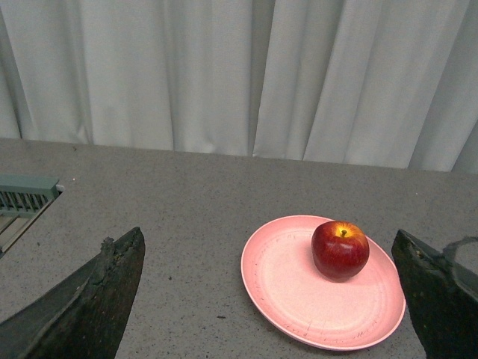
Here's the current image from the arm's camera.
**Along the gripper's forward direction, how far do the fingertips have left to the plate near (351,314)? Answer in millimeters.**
Still 171 mm.

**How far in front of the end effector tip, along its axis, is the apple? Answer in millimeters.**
219 mm in the pointing direction.

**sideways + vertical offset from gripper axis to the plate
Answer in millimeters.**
138 mm to the right and 274 mm down, then it's aligned.

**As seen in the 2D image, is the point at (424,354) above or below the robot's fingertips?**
The point at (424,354) appears below the robot's fingertips in the 2D image.

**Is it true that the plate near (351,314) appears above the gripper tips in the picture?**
No.

